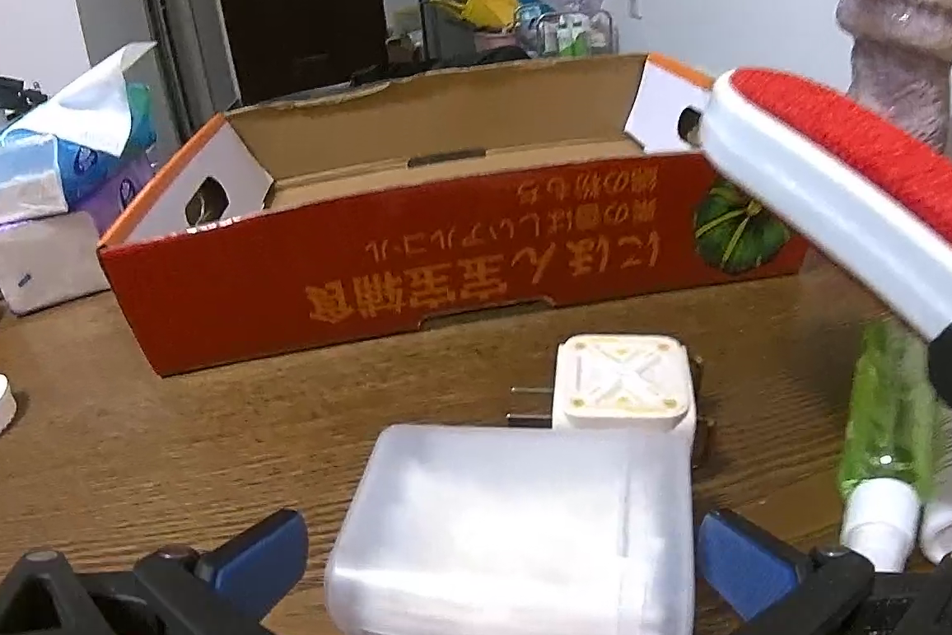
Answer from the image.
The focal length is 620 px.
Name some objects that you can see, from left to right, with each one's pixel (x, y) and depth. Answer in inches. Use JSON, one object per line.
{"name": "red cardboard box", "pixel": [390, 208], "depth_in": 8.9}
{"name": "white power adapter", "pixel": [649, 383], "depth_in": 7.2}
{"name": "white bottle cap", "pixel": [880, 522], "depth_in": 5.5}
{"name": "green bottle", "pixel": [886, 472], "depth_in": 6.0}

